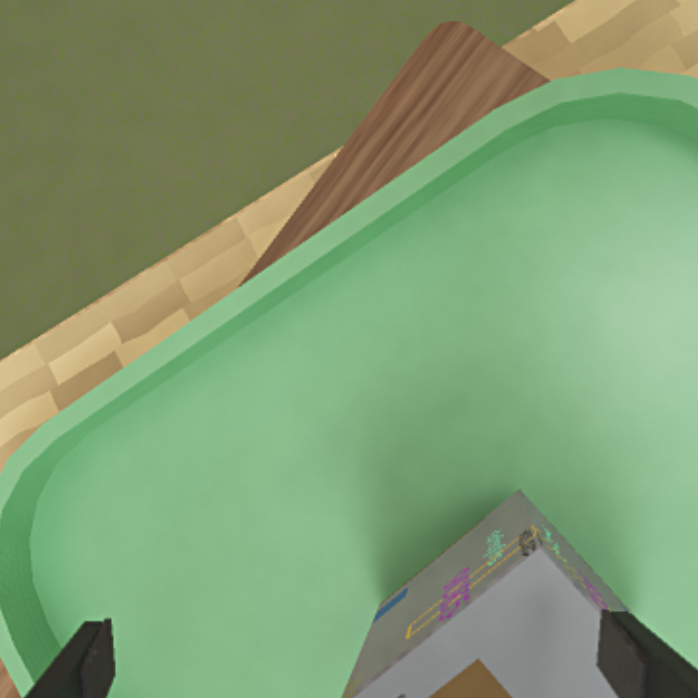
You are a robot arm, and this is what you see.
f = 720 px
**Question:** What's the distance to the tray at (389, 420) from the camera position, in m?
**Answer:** 0.245 m

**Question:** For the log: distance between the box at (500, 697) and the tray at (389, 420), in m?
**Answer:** 0.102 m

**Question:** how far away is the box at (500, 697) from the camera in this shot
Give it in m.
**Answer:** 0.161 m

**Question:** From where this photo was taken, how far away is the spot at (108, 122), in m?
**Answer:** 1.234 m

